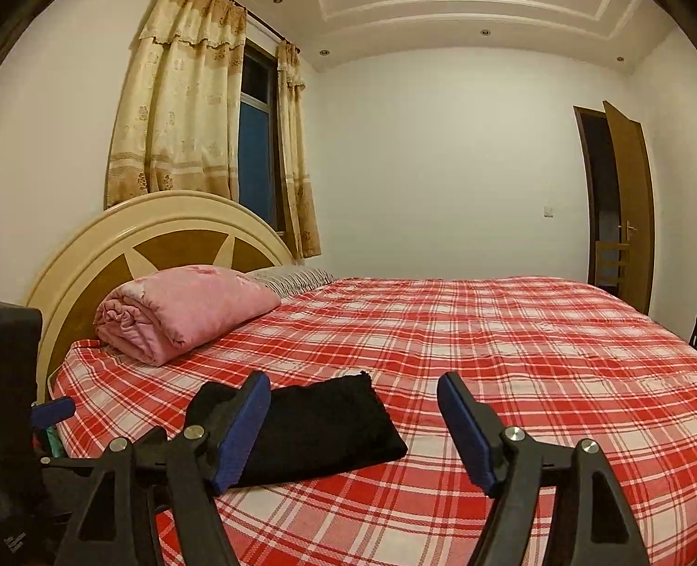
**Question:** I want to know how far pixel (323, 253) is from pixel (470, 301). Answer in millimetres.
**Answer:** 1713 millimetres.

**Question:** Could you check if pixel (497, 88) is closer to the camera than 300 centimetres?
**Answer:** Yes.

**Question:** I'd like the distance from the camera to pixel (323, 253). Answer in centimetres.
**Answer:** 257 centimetres.

